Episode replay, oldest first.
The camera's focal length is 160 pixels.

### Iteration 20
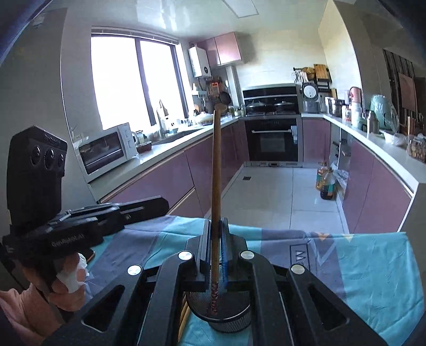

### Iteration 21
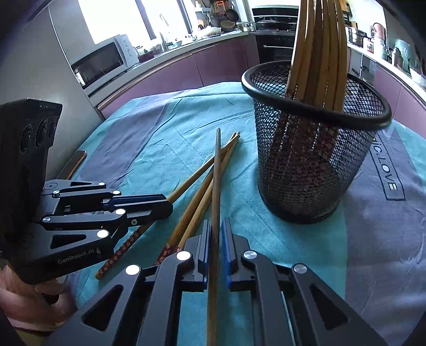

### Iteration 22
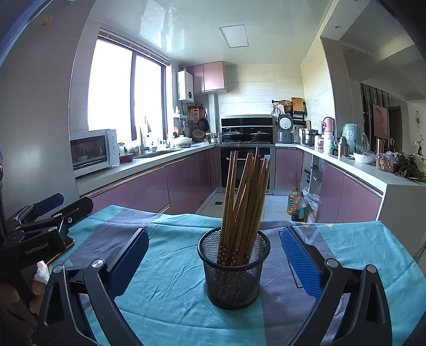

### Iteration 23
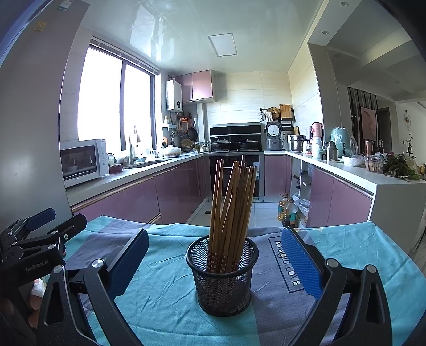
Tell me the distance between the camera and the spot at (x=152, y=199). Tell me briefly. Roughly 3.7 feet.
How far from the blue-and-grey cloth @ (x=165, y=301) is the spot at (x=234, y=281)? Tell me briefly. My estimate is 0.4 feet.
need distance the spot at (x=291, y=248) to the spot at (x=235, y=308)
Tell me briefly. Estimated: 0.5 feet.
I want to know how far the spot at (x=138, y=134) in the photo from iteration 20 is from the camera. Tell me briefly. Looks like 4.6 feet.
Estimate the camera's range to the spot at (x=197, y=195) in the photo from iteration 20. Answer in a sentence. The spot at (x=197, y=195) in the photo from iteration 20 sits about 4.5 feet away.
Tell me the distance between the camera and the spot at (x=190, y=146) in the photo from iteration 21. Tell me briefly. 0.7 feet.
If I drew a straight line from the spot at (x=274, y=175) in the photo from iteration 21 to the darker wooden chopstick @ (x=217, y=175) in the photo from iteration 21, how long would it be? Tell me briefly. roughly 0.2 feet
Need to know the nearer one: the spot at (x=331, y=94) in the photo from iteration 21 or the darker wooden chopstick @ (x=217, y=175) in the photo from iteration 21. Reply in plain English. Going with the spot at (x=331, y=94) in the photo from iteration 21.
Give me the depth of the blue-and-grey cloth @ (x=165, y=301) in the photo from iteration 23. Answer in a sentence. The blue-and-grey cloth @ (x=165, y=301) in the photo from iteration 23 sits about 0.7 feet away.
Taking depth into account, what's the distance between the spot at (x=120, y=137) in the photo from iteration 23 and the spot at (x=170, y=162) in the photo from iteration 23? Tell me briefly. Roughly 2.5 feet.
